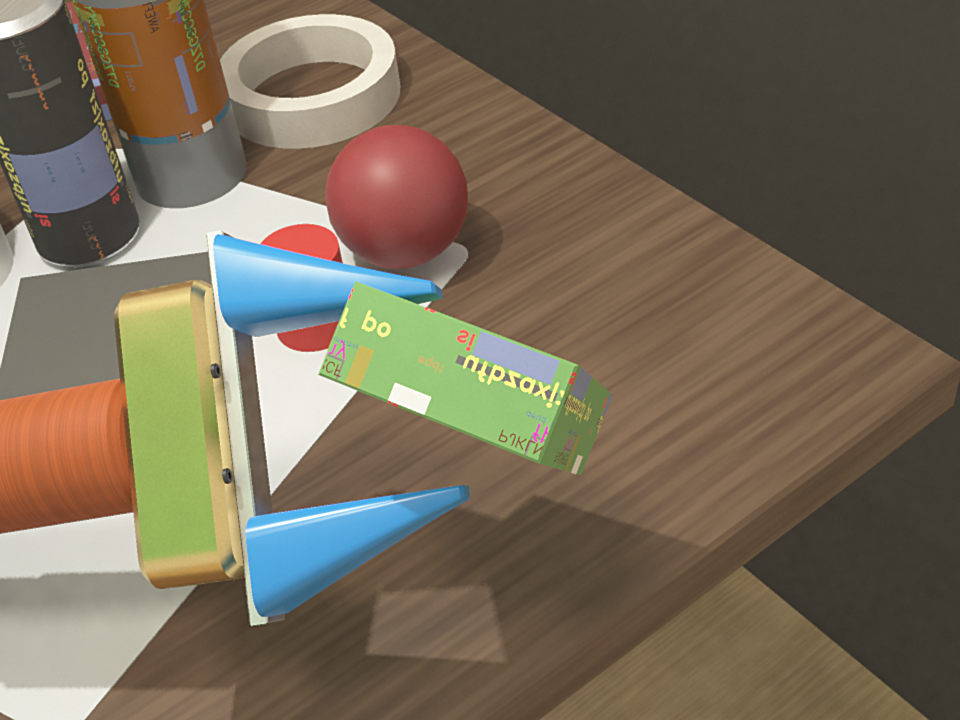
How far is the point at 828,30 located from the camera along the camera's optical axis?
0.803 meters

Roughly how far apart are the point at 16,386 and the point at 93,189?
103mm

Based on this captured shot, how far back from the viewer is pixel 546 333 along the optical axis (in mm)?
585

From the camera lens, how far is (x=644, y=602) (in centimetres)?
48.1

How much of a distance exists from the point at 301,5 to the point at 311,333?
32.3 centimetres

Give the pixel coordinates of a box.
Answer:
(467, 379)

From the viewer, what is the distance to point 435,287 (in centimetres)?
41.8

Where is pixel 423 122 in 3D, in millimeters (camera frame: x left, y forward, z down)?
(31, 716, -130)

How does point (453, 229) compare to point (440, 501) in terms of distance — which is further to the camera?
point (453, 229)

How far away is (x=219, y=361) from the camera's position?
42.5 cm

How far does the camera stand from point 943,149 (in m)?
0.775

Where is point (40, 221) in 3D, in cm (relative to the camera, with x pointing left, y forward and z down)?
(21.1, 62.7, -6.6)

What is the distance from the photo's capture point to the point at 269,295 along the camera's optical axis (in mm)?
417

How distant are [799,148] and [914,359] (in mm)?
354

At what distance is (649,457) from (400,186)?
0.537ft

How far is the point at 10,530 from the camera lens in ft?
1.441

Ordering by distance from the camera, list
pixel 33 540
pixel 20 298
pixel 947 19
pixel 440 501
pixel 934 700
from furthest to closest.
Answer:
pixel 934 700
pixel 947 19
pixel 20 298
pixel 33 540
pixel 440 501

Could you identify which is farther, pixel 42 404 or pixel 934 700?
pixel 934 700
